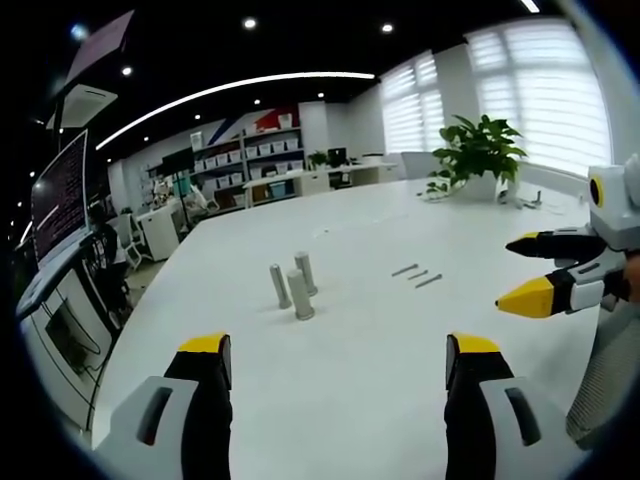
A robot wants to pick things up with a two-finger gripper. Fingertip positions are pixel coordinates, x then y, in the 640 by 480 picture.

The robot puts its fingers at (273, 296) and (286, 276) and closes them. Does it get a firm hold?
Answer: Yes

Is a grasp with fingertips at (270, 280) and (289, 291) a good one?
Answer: Yes

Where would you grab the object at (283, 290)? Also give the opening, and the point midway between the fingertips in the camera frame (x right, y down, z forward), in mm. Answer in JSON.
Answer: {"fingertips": [[267, 289], [292, 282]], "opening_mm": 35, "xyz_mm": [-73, 56, 276]}

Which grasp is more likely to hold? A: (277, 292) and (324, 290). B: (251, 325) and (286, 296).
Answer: A

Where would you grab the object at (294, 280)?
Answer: [[283, 297], [316, 290]]

